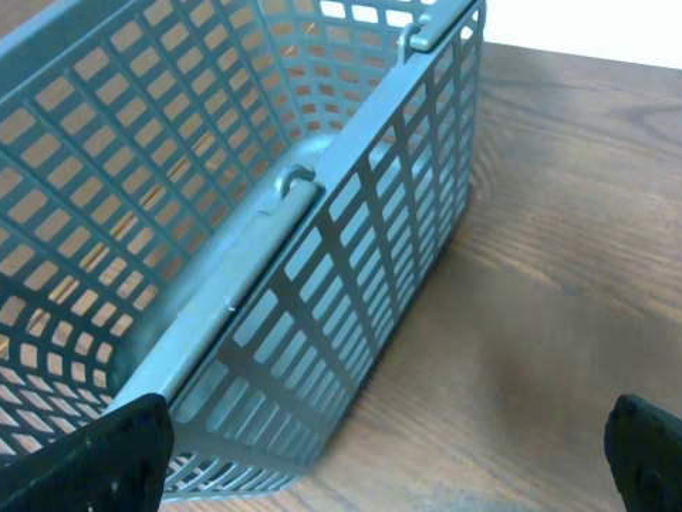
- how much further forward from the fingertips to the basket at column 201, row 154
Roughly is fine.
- Estimated 38 cm.
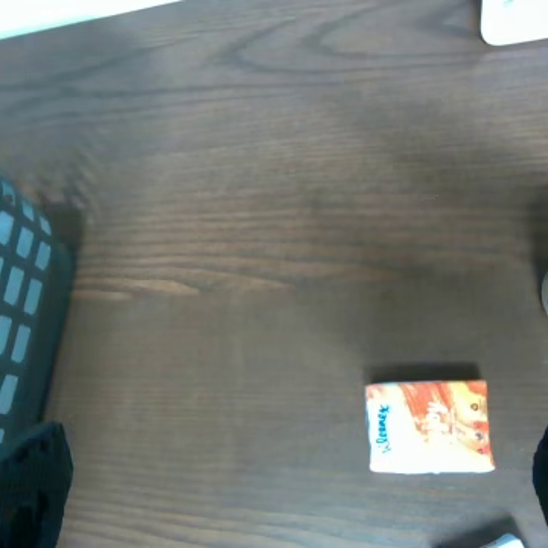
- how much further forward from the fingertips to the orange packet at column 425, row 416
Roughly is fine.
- Estimated 16 cm.
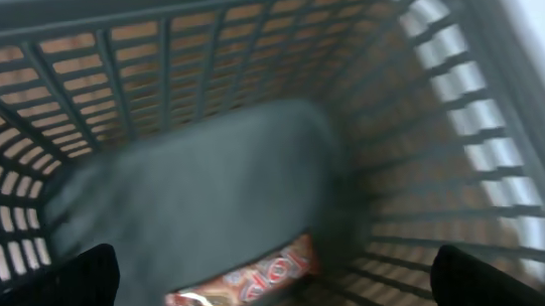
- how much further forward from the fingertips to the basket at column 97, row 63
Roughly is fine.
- Estimated 14 cm.
